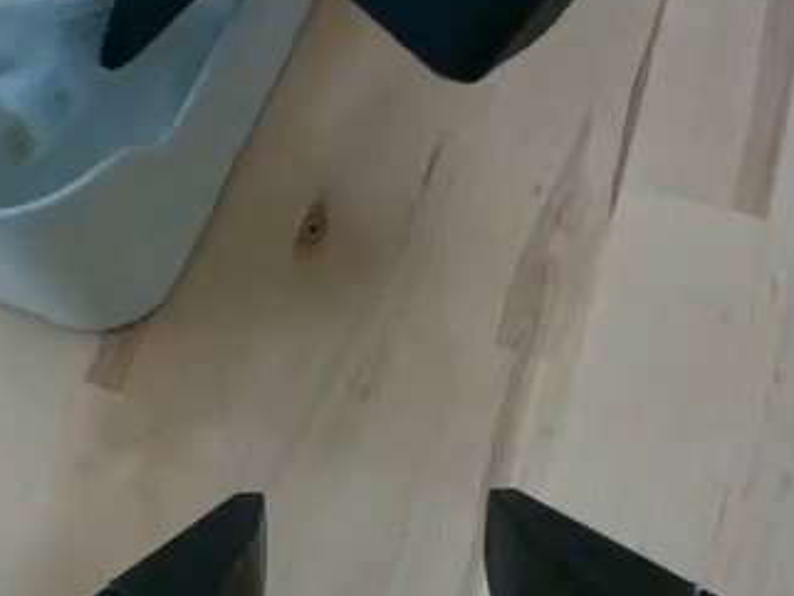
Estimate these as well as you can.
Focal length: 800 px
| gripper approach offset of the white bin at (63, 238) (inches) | 3 |
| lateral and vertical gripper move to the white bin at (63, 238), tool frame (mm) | 62 left, 25 up |
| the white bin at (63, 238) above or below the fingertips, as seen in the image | above |
